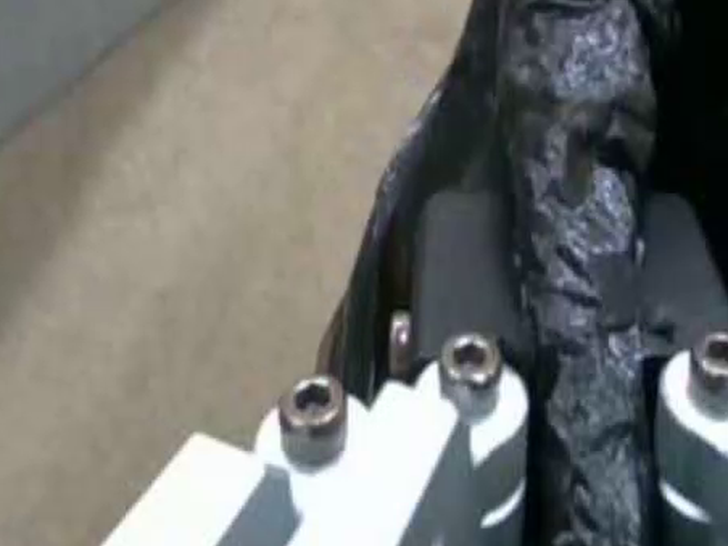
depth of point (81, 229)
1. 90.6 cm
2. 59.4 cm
2
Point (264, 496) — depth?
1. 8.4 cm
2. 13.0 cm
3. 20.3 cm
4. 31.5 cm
1
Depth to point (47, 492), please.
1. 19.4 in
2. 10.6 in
1
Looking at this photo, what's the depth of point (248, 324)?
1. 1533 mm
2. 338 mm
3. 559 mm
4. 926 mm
3
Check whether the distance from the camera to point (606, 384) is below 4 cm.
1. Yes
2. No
2
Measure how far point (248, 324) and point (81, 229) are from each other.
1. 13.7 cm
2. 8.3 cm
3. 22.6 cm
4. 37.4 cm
1
